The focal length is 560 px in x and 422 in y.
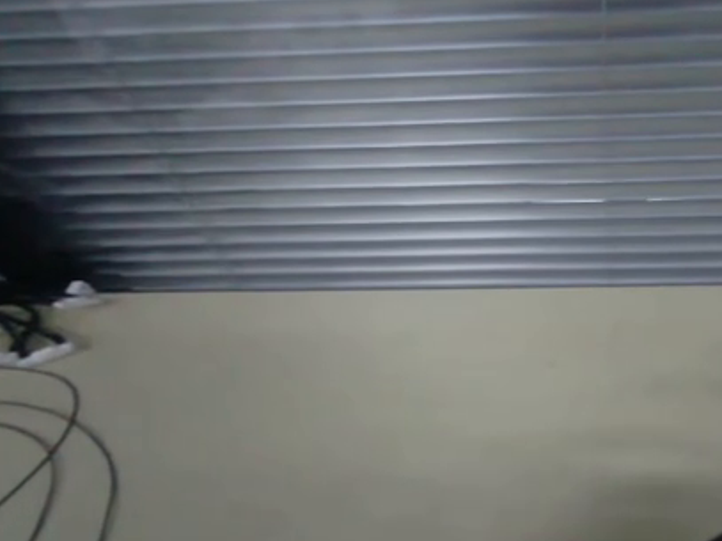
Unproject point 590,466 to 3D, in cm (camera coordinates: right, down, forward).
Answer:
(11.6, 13.7, 26.8)

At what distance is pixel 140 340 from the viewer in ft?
1.688

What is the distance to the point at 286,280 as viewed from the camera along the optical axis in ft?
1.959

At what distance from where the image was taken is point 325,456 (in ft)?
1.100

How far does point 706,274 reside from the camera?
426 mm

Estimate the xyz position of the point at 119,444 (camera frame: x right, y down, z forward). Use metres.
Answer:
(-0.129, 0.136, 0.395)

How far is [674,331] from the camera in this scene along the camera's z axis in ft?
1.205

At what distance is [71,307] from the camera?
1.947 ft

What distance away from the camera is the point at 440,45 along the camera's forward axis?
0.479 meters

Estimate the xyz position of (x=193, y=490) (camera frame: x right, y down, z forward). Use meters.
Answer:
(-0.079, 0.154, 0.340)

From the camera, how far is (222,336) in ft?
1.649

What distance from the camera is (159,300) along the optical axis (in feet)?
1.970
